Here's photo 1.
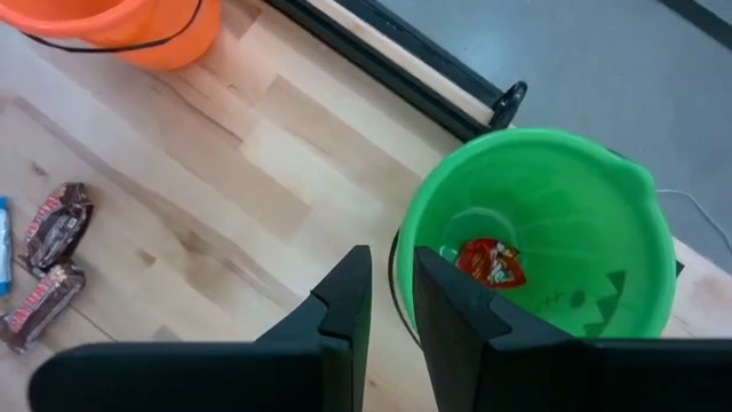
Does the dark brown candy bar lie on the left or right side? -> left
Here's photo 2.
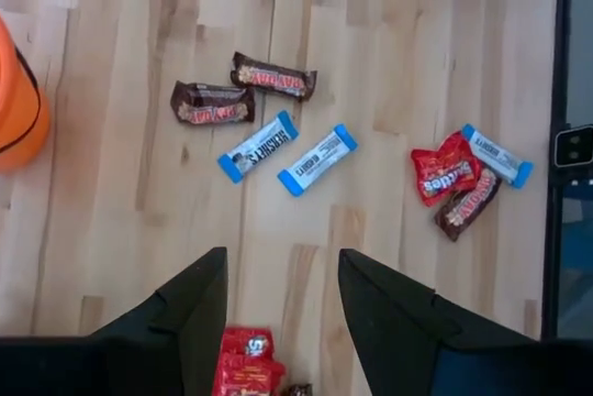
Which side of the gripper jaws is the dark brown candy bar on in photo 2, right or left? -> right
